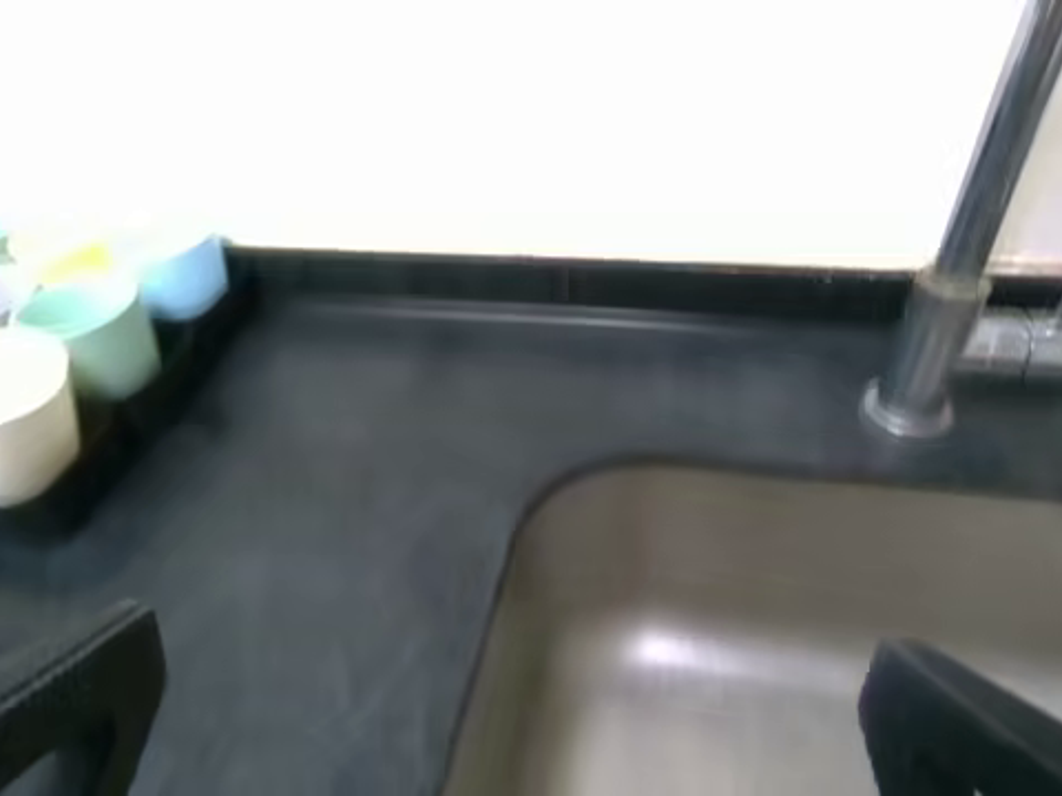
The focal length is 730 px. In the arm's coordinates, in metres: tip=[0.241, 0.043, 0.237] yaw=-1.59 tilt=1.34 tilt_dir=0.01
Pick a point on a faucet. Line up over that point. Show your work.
Faucet: at (906, 405)
Spot straight below the gripper: below the image
Offset right in the image ≈ 0.196 m
Offset up in the image ≈ 0.257 m
Image right, in the arm's axes = (cos(yaw), sin(yaw)) = (cos(-1.59), sin(-1.59)) = (-0.019, -1.000)
Image up, in the arm's axes = (-sin(yaw), cos(yaw)) = (1.000, -0.019)
Move = offset right · image right + offset up · image up = 0.196 · (-0.019, -1.000) + 0.257 · (1.000, -0.019) = (0.253, -0.201) m
Target = tip + move = (0.241, 0.043) + (0.253, -0.201) = (0.494, -0.158) m
Distance to move = √(0.253² + (-0.201)²) = 0.323 m
Lined up before moving (within 0.02 m)? 0.323 ≥ 0.02, so no
